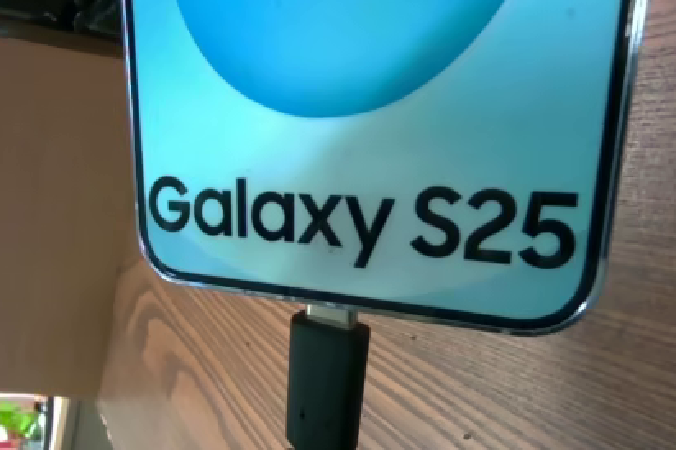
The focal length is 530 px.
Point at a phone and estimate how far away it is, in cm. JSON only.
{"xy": [379, 130], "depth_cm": 6.7}
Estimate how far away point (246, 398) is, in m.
0.348
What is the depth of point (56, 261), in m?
0.663
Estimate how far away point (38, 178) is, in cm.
62.4
